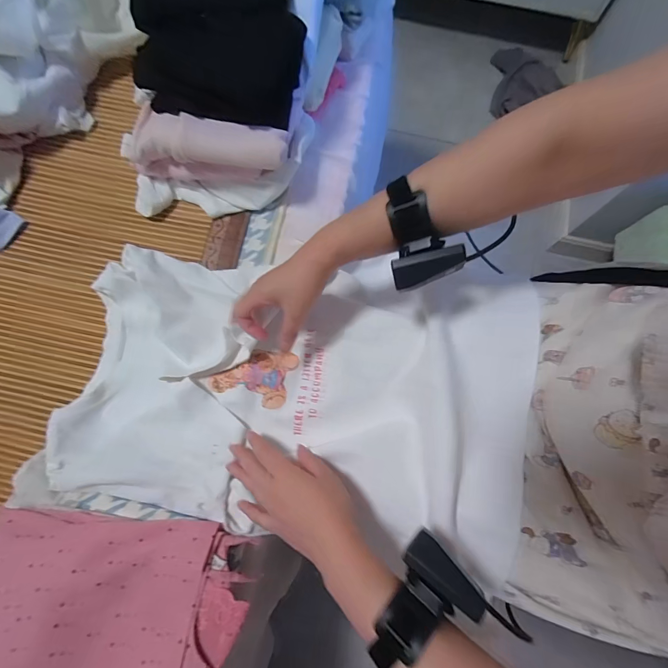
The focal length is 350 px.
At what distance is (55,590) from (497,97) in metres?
1.635

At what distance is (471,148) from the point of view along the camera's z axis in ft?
0.963

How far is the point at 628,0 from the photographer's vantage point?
45.01 inches

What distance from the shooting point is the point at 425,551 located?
287 millimetres

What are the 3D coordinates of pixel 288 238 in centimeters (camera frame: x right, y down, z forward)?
(-6.5, -13.5, 51.1)

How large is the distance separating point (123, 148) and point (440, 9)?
128.3 cm

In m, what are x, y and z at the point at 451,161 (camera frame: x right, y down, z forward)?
(0.099, -0.144, 0.301)

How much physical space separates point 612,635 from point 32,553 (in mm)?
573

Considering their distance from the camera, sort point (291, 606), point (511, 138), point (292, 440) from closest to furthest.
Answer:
point (511, 138) < point (292, 440) < point (291, 606)

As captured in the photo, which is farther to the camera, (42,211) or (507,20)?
(507,20)

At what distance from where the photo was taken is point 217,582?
14.11 inches

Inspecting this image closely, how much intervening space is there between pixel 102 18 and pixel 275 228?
15.92 inches

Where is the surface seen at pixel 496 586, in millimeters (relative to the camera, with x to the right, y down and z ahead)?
(173, 269, 358)

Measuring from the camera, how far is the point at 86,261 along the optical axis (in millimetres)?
520

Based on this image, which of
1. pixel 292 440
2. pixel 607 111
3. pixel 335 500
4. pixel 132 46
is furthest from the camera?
pixel 132 46

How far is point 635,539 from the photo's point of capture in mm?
291

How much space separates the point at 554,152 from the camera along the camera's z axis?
10.42 inches

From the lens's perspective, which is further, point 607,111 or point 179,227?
point 179,227

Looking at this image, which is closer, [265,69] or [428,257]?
[428,257]

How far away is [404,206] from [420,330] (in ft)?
0.540

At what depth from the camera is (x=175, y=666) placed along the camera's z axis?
0.319 metres

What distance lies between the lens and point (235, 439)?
42.7cm

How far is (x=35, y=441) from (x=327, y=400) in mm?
379
